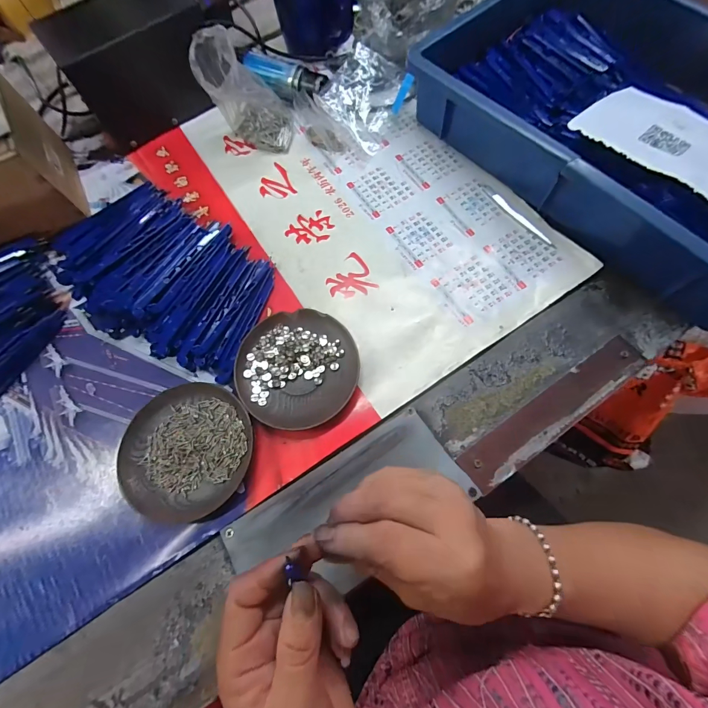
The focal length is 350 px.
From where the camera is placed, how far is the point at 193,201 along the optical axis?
41.3 cm

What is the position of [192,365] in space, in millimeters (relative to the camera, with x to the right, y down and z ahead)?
(-159, 11, 342)

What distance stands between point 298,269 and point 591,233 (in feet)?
1.00

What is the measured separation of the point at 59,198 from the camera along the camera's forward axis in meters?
0.37

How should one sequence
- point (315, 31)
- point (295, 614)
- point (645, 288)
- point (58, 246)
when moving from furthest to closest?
point (315, 31) → point (58, 246) → point (645, 288) → point (295, 614)

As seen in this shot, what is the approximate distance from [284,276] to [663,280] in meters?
0.37

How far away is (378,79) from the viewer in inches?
16.48

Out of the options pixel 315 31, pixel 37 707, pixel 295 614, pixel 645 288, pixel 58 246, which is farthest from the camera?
pixel 315 31

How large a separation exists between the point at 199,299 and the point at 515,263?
13.07 inches

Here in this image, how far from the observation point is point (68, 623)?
0.28m

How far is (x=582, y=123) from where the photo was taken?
13.86 inches

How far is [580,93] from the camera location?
1.357 feet

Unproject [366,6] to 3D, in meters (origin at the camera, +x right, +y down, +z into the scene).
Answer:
(0.016, -0.428, 0.428)

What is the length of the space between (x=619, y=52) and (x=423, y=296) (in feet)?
1.36

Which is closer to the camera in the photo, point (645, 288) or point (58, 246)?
point (645, 288)

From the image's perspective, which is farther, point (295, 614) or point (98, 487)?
point (98, 487)

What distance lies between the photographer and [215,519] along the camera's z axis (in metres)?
0.30

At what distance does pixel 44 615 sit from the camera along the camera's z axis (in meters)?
0.28

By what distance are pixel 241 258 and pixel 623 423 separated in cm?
76.9

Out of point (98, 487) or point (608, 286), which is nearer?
point (98, 487)

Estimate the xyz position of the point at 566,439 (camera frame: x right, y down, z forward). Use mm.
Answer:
(504, 204, 824)

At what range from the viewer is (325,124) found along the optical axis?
1.357 ft

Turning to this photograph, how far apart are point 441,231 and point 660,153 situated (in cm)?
21.9
